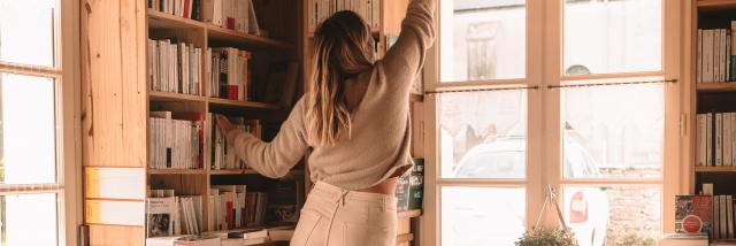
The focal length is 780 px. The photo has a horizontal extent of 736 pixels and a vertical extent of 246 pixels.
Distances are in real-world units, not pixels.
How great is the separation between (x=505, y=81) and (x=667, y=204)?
0.95m

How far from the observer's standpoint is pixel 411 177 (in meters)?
3.87

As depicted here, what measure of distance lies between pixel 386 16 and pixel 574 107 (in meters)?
0.97

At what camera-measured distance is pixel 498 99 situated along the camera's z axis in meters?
3.80

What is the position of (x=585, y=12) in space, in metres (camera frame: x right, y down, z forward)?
(1.03, -0.52, 3.68)

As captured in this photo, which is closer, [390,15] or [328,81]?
[328,81]

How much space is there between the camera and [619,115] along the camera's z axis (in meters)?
3.55

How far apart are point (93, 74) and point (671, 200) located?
2426mm

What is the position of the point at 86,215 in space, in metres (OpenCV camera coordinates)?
(-1.09, 0.36, 3.04)

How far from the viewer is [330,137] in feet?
8.84

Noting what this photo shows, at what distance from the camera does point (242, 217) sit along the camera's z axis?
3.62 m

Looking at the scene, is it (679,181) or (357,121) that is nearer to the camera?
(357,121)

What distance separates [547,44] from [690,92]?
2.44 feet

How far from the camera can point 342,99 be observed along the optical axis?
2.70m

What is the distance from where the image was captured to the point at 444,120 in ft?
12.9

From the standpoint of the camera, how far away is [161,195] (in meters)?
3.12

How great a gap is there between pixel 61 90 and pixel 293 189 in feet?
4.26

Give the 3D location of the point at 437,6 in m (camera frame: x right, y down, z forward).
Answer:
(0.36, -0.60, 4.01)

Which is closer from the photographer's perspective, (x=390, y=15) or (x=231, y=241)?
(x=231, y=241)

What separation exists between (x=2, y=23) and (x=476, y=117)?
84.5 inches

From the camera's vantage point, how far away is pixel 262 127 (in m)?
3.92
